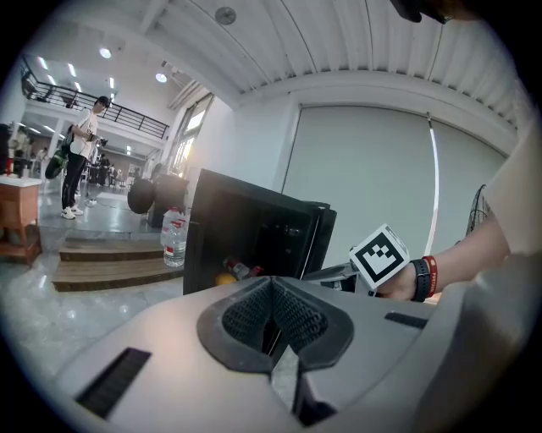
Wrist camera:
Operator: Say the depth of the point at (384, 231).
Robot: about 14.4 cm
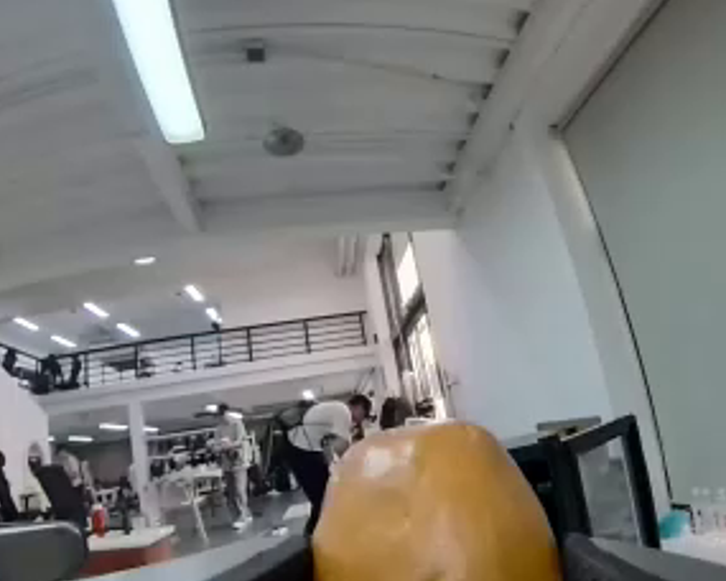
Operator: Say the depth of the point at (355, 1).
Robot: about 172.8 cm
